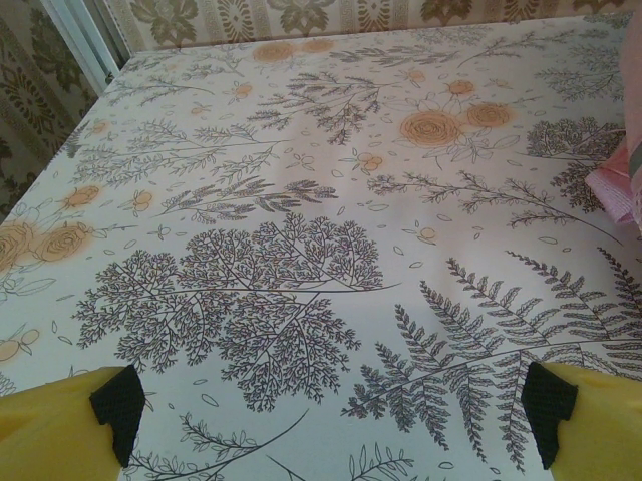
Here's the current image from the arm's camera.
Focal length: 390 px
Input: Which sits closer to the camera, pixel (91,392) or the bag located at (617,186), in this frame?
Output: pixel (91,392)
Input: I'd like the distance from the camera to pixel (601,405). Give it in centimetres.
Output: 7 centimetres
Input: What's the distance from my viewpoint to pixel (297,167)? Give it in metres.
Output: 0.25 metres
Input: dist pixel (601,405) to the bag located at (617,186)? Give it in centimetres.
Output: 16 centimetres
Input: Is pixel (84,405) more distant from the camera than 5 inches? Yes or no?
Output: no
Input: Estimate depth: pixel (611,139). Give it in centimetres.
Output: 24 centimetres
